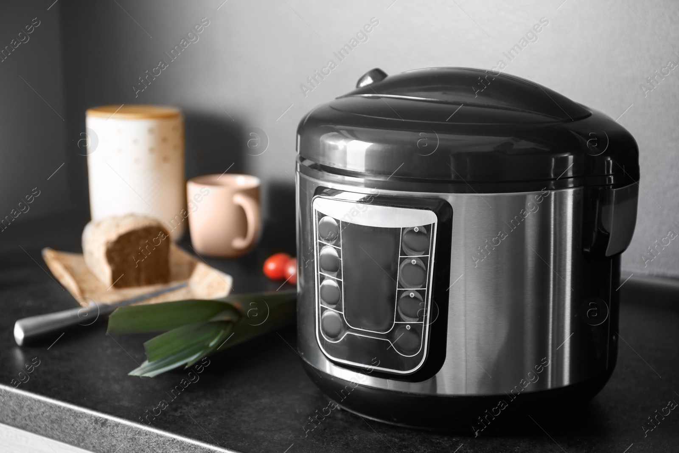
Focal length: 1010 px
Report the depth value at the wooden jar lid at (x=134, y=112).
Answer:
About 131.8 cm.
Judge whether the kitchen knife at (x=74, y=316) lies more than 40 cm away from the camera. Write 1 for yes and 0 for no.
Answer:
1
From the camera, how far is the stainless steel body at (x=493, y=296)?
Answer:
About 79.8 cm.
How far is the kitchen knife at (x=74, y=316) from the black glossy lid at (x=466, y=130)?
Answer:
About 49.2 cm.
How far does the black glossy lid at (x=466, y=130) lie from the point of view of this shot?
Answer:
About 78.2 cm.
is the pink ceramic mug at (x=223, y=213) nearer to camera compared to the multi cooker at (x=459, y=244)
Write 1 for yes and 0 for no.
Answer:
0
